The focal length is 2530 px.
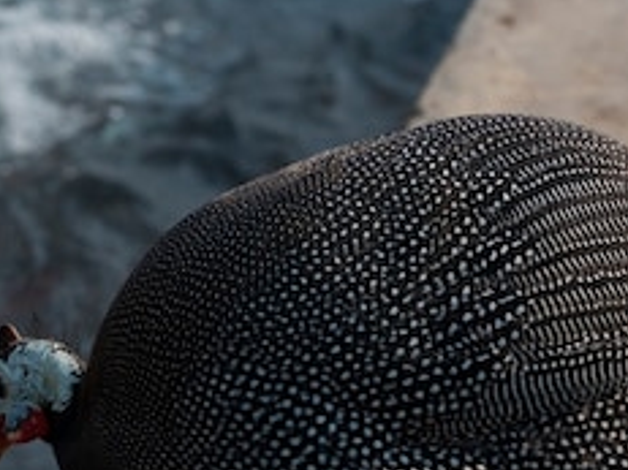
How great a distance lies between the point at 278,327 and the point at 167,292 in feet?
0.58

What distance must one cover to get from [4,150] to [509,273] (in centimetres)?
350

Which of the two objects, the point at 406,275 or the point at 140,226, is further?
the point at 140,226

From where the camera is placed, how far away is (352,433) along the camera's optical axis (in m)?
2.86

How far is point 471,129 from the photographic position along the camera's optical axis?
310cm

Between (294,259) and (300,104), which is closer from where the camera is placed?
(294,259)

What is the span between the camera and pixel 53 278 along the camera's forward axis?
5.64 meters

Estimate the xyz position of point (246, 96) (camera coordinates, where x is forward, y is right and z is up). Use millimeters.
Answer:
(6535, -175, 357)

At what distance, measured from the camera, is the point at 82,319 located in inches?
215

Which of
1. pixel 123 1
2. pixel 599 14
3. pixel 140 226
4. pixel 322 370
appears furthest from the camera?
pixel 123 1

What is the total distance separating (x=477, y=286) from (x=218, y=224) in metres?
0.33

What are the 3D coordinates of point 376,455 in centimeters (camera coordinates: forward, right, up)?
(285, 7, -25)

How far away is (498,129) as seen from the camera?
10.2 feet

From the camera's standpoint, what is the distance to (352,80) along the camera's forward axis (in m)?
6.64

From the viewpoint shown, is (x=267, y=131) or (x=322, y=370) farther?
(x=267, y=131)

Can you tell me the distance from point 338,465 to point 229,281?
0.26 meters

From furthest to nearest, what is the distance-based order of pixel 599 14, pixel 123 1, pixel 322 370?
pixel 123 1 > pixel 599 14 > pixel 322 370

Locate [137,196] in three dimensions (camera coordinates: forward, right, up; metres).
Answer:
(6.01, -0.42, 0.09)

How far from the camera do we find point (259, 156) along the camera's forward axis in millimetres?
6192

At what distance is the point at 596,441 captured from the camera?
2930 millimetres

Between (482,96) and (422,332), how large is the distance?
1.67 metres

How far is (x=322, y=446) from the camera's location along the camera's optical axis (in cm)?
286
